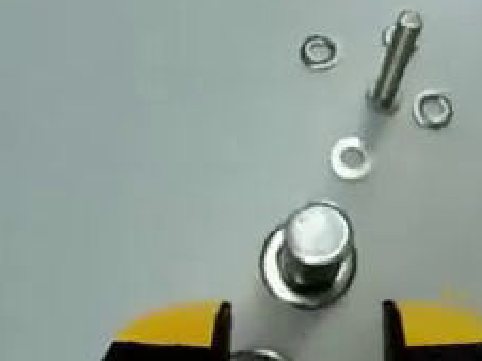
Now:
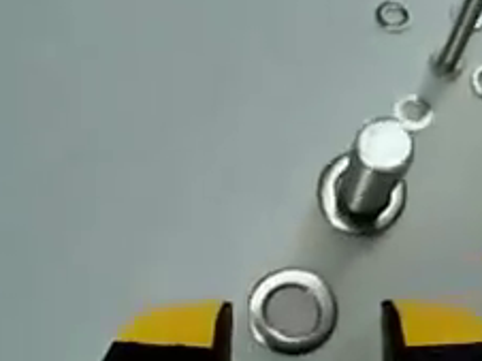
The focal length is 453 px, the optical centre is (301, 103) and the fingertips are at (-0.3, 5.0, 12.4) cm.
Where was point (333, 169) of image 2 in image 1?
[275, 239]
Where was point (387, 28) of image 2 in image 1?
[313, 67]
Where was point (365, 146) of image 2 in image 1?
[298, 238]
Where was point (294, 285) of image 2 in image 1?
out of view
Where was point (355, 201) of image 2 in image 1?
[300, 278]
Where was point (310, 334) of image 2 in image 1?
out of view
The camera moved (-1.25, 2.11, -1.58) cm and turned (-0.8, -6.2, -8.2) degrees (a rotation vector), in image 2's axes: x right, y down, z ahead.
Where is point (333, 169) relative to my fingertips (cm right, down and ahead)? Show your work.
In image 1: (275, 239)
Lens distortion: small
Without the rotation = (275, 239) rotated by (0.8, 6.2, 8.2) degrees = (305, 230)
Parallax in y = 230 − 169 = 61 px
Pixels from centre = 230 − 103 = 127 px
Depth = (focal length × move down − pixels from centre × move ahead) / parallax = (453 × 2.11 − 127 × (-1.58)) / 61 = (955.83 − (-200.66)) / 61 = 1156.49 / 61 = 19.0 cm
Right of the camera = (x − centre x) × depth / focal length = (333 − 301) × 19.0 / 453 = 1.3 cm
Down from the camera = (y − centre y) × depth / focal length = (169 − 103) × 19.0 / 453 = 2.8 cm
Offset = (right, down, depth) − fingertips = (1.3, 2.8, 19.0) − (-0.3, 5.0, 12.4) = (1.6, -2.2, 6.6) cm
Would closing now pinch that exact spot? no
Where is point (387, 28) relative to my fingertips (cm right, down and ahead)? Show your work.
In image 1: (313, 67)
Lens distortion: small
Without the rotation = (313, 67) rotated by (0.8, 6.2, 8.2) degrees = (368, 66)
Parallax in y = 66 − 28 = 38 px
Pixels from centre = 66 − 103 = -37 px
Depth = (focal length × move down − pixels from centre × move ahead) / parallax = (453 × 2.11 − (-37) × (-1.58)) / 38 = (955.83 − 58.46) / 38 = 897.37 / 38 = 23.6 cm
Right of the camera ≈ 4.6 cm
Down from the camera ≈ -4.0 cm
Offset = (right, down, depth) − fingertips = (4.6, -4.0, 23.6) − (-0.3, 5.0, 12.4) = (4.9, -9.0, 11.2) cm
Would closing now pinch that exact spot? no
